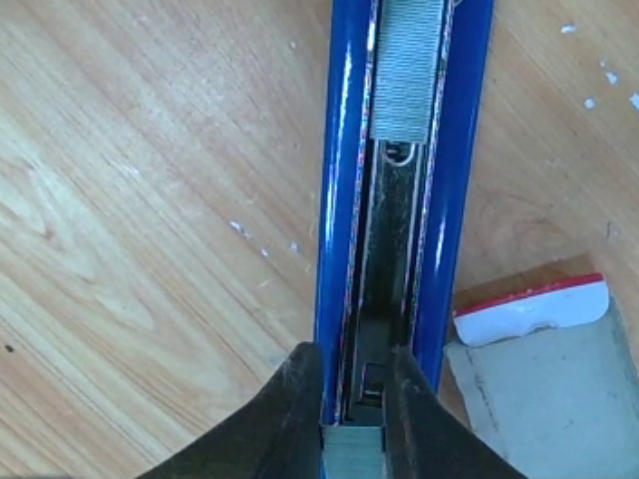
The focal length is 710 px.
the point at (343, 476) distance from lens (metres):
0.16
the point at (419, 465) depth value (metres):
0.08
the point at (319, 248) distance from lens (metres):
0.17
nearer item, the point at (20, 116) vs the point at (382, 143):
point at (382, 143)
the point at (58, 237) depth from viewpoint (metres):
0.19
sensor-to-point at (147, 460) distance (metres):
0.20
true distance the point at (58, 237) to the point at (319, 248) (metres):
0.07
